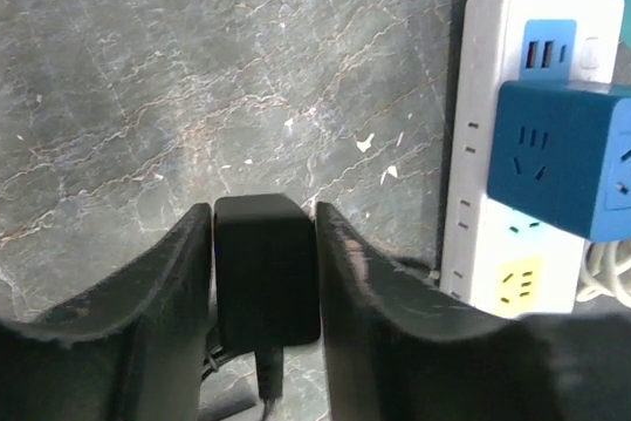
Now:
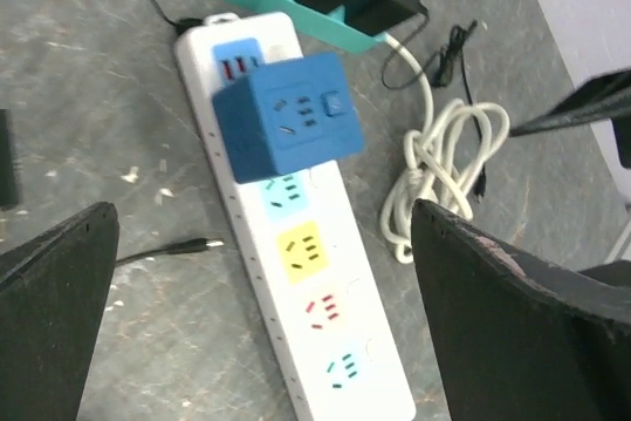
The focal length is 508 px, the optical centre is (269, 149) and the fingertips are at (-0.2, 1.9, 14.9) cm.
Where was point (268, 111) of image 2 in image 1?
[612, 159]
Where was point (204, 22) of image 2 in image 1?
out of view
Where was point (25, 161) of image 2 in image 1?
[268, 100]
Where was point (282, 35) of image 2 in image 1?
[606, 26]
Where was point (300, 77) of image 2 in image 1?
out of view
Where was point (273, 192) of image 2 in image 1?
[517, 216]
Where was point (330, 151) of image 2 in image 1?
out of view
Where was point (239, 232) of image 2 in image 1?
[453, 240]
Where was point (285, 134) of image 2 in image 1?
[616, 192]
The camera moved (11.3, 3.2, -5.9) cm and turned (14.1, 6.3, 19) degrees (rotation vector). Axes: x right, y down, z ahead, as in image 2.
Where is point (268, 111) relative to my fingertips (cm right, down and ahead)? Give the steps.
Match in image 1: (612, 159)
Lens distortion: small
Without the rotation = (612, 159) rotated by (-14.1, -6.3, -19) degrees = (545, 181)
Parallax in x = 545 - 268 = 277 px
Pixels from centre = 545 - 269 = 276 px
Depth = (focal length * move right - pixels from centre * move ahead) / parallax = (508 * 11.3 - 276 * (-5.9)) / 277 = (5740.4 - (-1628.4)) / 277 = 7368.8 / 277 = 26.6 cm
Right of the camera = (x - centre x) * depth / focal length = (268 - 269) * 26.6 / 508 = -0.1 cm
Down from the camera = (y - centre y) * depth / focal length = (111 - 149) * 26.6 / 508 = -2.0 cm
Offset = (right, down, depth) - fingertips = (-0.1, -2.0, 26.6) - (-0.2, 1.9, 14.9) = (0.1, -3.9, 11.7) cm
Between the fingers? no
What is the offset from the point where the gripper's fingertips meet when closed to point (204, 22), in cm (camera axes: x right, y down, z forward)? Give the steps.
Match in image 1: out of view, so can't triangulate
Depth ≈ 34.6 cm
Right of the camera = (x - centre x) * depth / focal length = (204 - 269) * 34.6 / 508 = -4.4 cm
Down from the camera = (y - centre y) * depth / focal length = (22 - 149) * 34.6 / 508 = -8.7 cm
Offset = (right, down, depth) - fingertips = (-4.4, -8.7, 34.6) - (-0.2, 1.9, 14.9) = (-4.2, -10.6, 19.7) cm
Between the fingers? no
